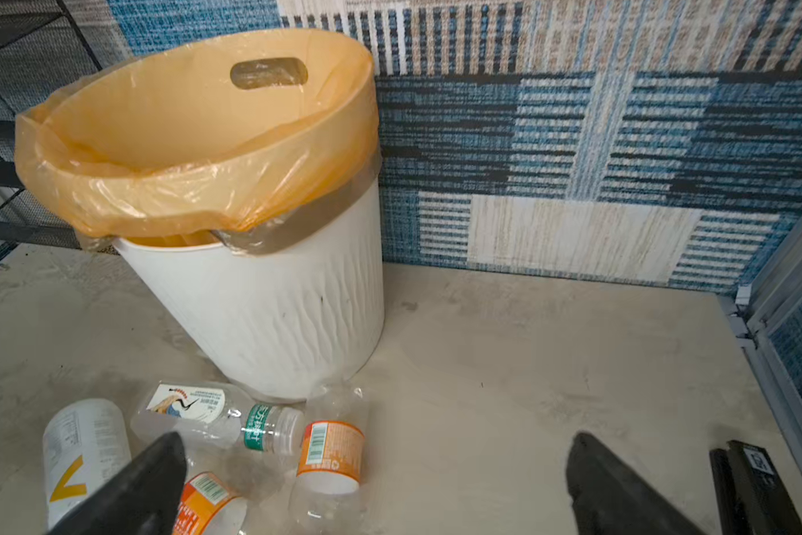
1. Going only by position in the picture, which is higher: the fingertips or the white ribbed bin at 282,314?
the white ribbed bin at 282,314
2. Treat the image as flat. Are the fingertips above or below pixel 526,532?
above
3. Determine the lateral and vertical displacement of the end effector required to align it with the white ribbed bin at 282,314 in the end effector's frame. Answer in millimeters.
76 mm left, then 107 mm down
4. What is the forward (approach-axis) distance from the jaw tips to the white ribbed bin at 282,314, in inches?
8.0 in
